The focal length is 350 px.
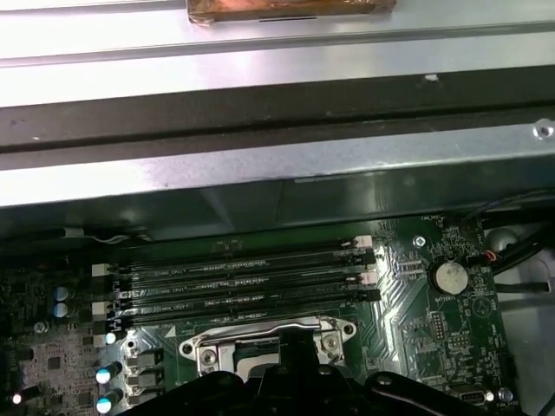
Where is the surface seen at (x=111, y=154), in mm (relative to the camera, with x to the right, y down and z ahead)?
(-30, -10, 63)

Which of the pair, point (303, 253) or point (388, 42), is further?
point (388, 42)

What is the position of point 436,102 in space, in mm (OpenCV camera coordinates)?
(31, -21, 66)

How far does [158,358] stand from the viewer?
7.64 inches

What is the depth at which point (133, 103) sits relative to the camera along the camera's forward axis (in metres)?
0.063

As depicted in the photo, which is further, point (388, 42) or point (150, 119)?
point (388, 42)

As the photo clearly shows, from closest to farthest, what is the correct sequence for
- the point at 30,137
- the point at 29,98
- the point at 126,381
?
the point at 30,137 < the point at 126,381 < the point at 29,98

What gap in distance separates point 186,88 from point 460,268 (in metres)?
0.220

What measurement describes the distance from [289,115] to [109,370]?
0.610ft

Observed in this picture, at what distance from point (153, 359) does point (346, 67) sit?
23.6cm

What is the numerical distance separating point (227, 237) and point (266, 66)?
13.4 cm

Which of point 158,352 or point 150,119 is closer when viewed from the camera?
point 150,119

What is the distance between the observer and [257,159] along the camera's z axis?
6.4 centimetres

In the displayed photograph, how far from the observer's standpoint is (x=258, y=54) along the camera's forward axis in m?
0.256

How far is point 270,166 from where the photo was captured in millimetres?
64

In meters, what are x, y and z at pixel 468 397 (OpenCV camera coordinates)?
(0.107, 0.104, 0.189)

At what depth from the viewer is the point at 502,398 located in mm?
200

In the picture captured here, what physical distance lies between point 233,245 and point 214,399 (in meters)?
0.117

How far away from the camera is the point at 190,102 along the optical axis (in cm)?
6.4

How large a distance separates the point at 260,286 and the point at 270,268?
0.040 feet

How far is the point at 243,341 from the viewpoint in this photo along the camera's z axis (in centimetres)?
19.5

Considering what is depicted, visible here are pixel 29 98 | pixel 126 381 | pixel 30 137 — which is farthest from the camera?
pixel 29 98

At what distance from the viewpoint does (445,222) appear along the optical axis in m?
0.218
